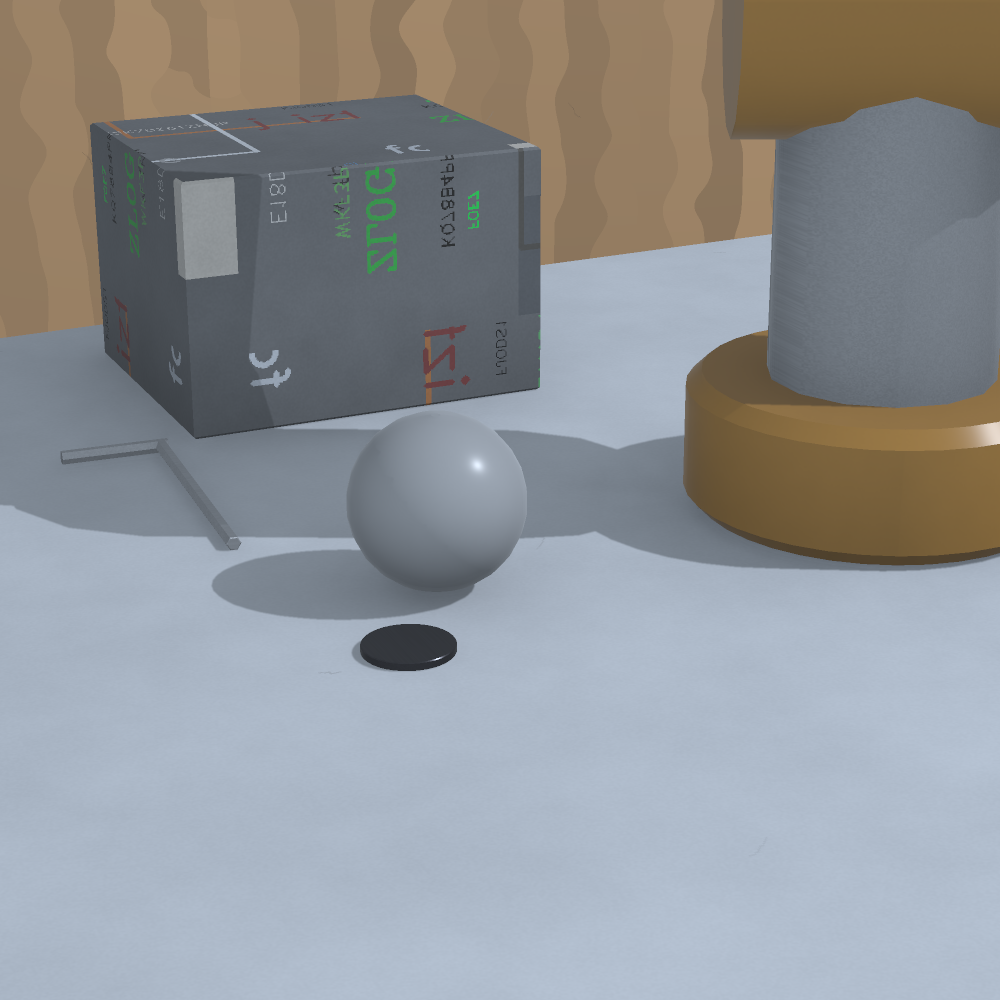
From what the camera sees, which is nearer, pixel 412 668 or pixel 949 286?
pixel 412 668

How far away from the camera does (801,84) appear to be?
20.86 inches

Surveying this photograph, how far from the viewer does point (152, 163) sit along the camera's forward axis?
2.111ft

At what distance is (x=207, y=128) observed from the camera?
2.258ft

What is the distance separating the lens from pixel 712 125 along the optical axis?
48.82 inches

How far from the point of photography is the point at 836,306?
0.556 m

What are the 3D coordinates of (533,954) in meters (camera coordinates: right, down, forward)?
(0.006, 0.078, 0.392)

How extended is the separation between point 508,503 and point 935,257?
0.396 feet

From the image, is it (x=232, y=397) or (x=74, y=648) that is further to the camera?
(x=232, y=397)

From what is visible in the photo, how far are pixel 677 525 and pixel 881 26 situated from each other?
0.137m

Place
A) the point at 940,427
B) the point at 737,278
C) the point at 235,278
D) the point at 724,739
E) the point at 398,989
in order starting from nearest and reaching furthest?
the point at 398,989
the point at 724,739
the point at 940,427
the point at 235,278
the point at 737,278

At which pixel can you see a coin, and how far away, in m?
(408,647), 0.507 m

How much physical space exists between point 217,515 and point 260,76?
1.883ft

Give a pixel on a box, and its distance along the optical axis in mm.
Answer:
[317, 260], 644 mm

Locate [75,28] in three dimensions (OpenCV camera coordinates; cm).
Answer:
(-19.8, -22.0, 106.3)

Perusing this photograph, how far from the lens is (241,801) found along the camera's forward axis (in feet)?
1.457

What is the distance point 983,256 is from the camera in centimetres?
55.5

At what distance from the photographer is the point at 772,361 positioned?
1.902ft

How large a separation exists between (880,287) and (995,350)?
4.3 cm
